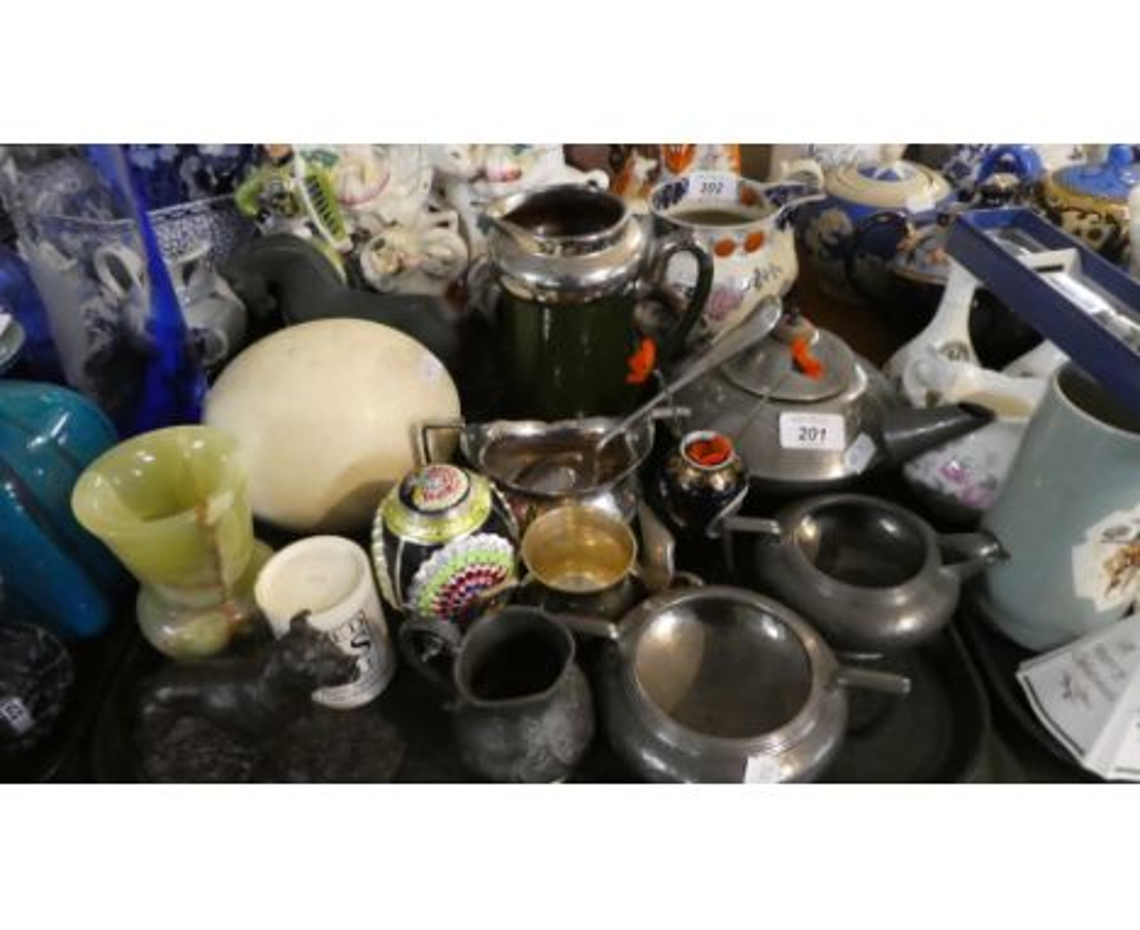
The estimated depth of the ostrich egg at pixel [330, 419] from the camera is 647 millimeters.
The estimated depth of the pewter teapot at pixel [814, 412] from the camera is 667 millimeters.
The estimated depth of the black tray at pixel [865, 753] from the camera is 586 millimeters.
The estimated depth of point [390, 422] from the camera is 661 millimeters.
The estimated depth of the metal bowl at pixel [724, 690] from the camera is 584 millimeters.
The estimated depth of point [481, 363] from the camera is 818 millimeters.
